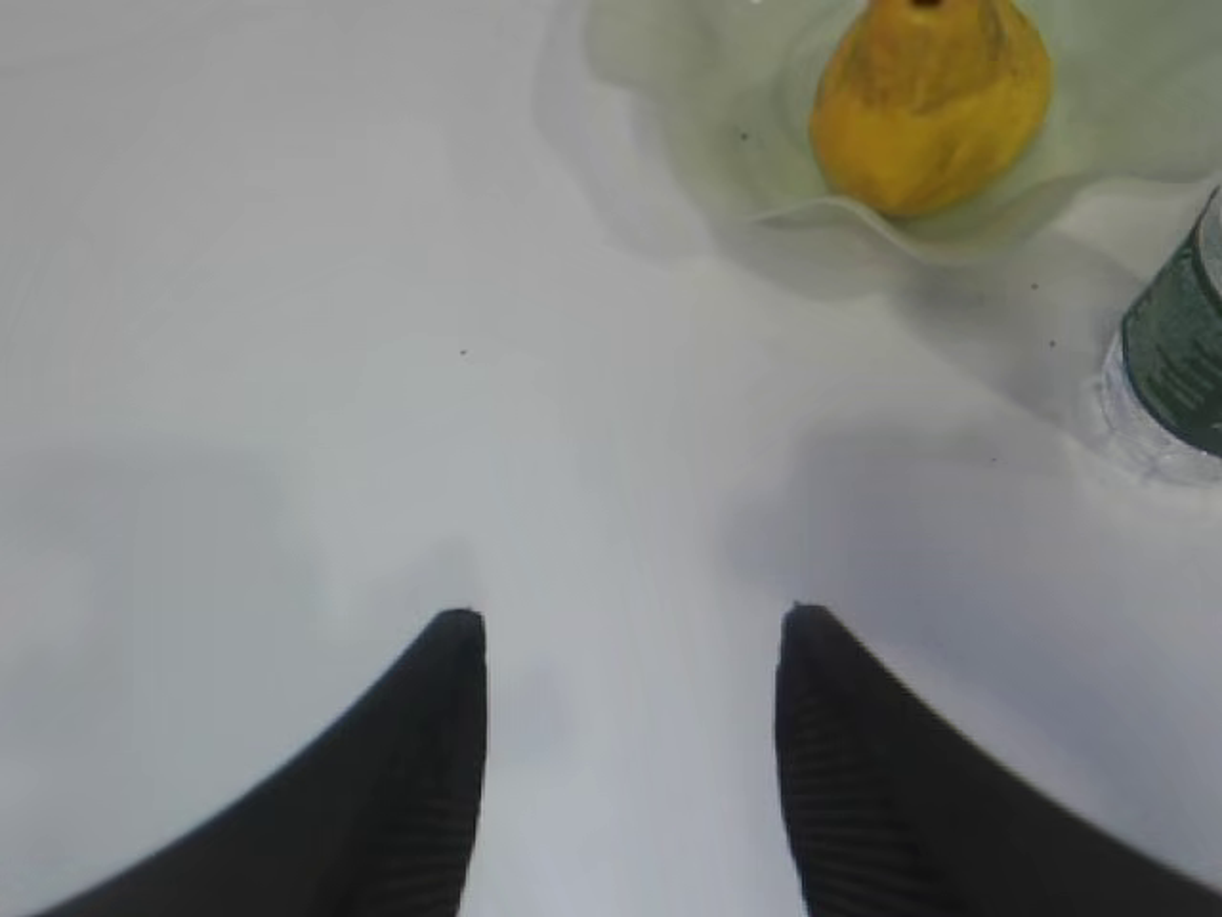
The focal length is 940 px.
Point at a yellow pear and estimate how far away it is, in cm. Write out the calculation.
Location: (936, 86)
Edges: (814, 108), (1047, 108)
Size in pixels = 1047 - 814 = 233 px
Actual size: about 7.1 cm
Depth = focal length * actual size / size in pixels = 940 * 7.1 / 233 = 28.6 cm
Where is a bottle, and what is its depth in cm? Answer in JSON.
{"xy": [1159, 392], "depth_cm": 25.3}
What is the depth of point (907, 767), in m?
0.08
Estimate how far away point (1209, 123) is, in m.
0.28
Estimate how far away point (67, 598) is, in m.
0.32
